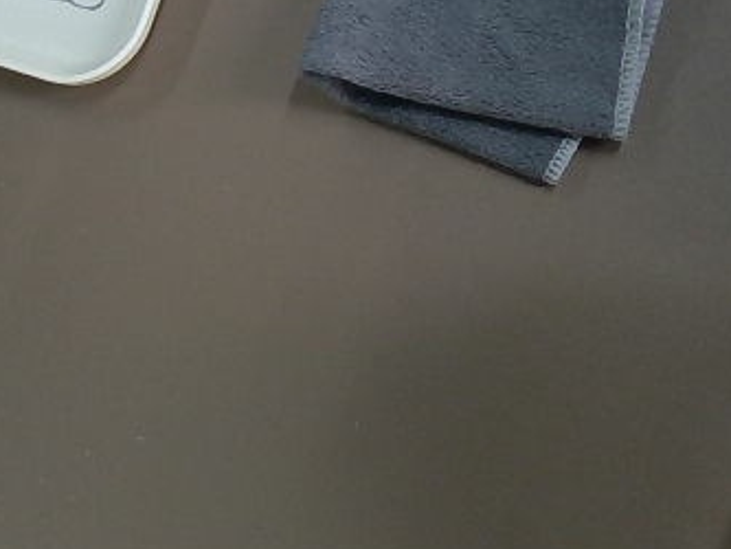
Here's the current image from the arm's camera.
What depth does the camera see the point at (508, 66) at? 37.9 cm
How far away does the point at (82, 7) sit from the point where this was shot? 43.4 cm
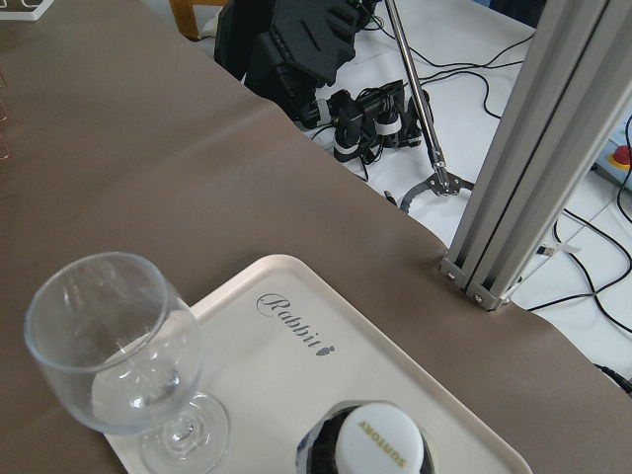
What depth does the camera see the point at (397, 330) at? 41.8 cm
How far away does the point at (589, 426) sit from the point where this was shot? 36.6 cm
